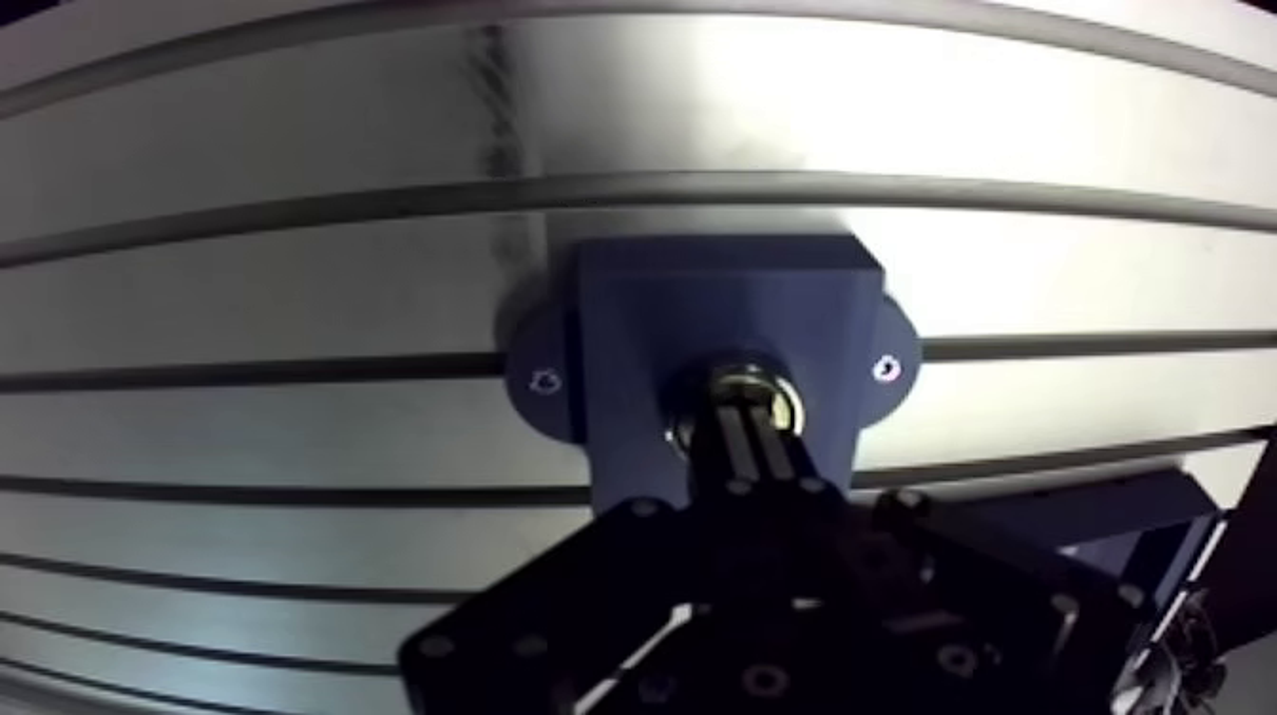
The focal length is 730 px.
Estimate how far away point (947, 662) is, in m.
0.080
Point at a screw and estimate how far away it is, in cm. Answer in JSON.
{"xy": [544, 377], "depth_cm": 19.9}
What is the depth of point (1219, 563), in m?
1.717
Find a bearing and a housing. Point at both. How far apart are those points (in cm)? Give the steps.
Bearing: pixel (719, 381), depth ≈ 17.5 cm
Housing: pixel (723, 305), depth ≈ 17.2 cm
Gap in the image plane ≈ 1.8 cm
Depth gap = 17.5 − 17.2 = 0.3 cm
Total distance = √(gap in the image plane² + depth gap²) = √(1.8² + 0.3²) = 1.8 cm
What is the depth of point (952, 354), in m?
0.212
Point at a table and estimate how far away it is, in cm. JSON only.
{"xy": [266, 248], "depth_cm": 18.7}
